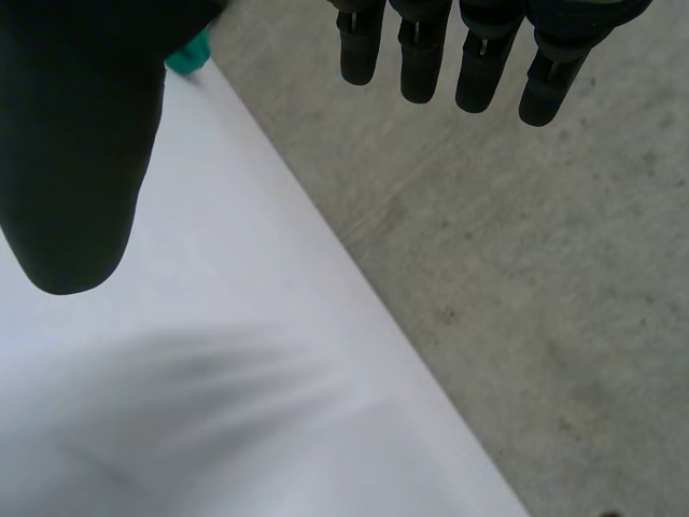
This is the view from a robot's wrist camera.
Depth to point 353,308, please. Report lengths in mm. 547
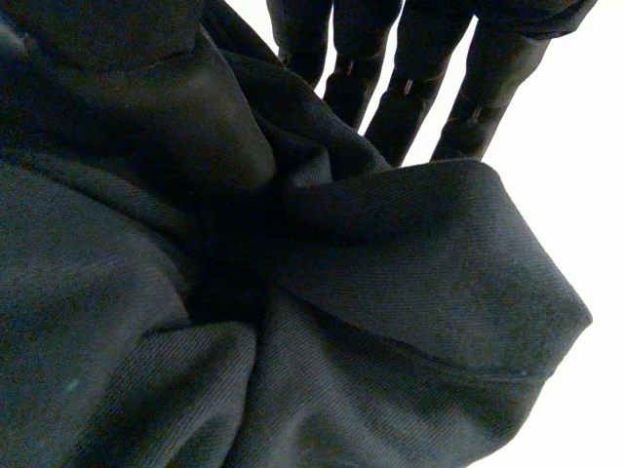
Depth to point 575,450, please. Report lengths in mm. 501
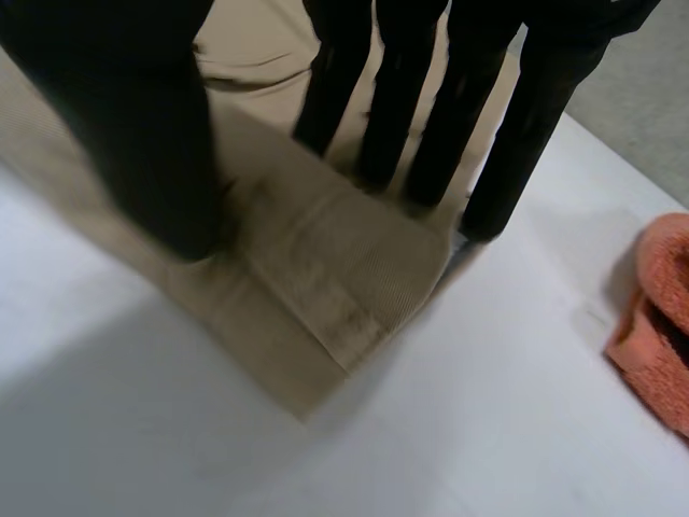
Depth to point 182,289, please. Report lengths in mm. 135
